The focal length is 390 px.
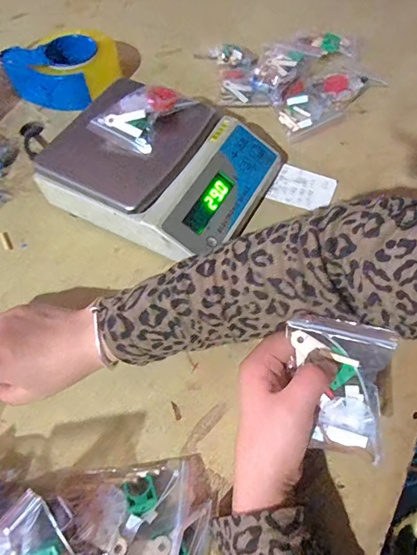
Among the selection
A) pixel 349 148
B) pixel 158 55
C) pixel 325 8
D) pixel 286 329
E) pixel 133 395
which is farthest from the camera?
pixel 325 8

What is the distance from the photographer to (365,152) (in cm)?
53.2

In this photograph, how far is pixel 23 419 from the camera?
0.38 metres

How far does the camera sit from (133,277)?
0.45 meters

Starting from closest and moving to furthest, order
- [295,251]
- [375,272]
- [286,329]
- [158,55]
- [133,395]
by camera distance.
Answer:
[375,272], [295,251], [286,329], [133,395], [158,55]

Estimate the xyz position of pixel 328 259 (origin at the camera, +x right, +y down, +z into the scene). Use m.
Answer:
(0.084, -0.013, 0.275)

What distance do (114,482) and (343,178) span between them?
432 millimetres

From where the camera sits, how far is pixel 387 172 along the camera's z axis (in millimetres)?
513

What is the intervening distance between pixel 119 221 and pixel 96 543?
0.30 metres

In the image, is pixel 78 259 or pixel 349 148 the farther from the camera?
pixel 349 148

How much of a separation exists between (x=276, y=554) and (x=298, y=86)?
55.3 centimetres

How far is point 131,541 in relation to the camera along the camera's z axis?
0.30m

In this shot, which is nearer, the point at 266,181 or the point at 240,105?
the point at 266,181

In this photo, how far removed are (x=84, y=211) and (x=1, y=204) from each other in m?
0.13

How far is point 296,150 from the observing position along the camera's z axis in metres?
0.53

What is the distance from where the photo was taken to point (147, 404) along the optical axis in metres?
0.37

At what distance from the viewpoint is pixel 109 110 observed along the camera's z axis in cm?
45.5

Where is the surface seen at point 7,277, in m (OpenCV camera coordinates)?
(-0.236, 0.000, 0.460)

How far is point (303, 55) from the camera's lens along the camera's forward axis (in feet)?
1.95

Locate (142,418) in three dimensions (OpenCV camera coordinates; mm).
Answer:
(-62, 132, 367)

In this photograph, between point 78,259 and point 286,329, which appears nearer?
point 286,329

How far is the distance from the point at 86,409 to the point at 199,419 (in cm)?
11.0

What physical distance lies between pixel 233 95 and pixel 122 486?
51.9cm
